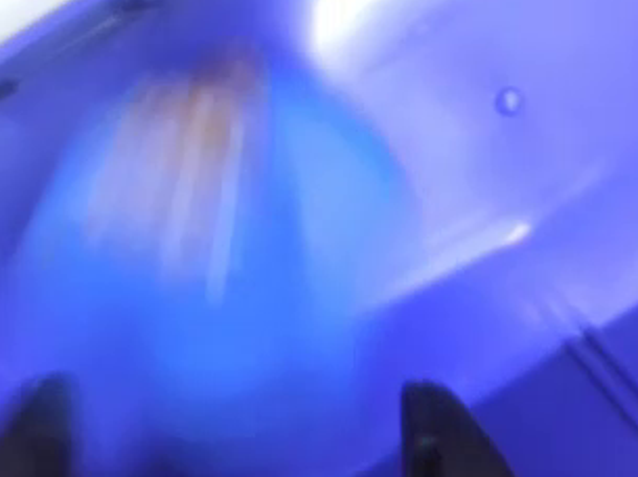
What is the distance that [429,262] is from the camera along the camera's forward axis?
0.579ft

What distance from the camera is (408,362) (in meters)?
0.177

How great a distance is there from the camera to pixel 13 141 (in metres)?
0.160

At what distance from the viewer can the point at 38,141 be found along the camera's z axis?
161mm

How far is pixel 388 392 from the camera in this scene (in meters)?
0.177
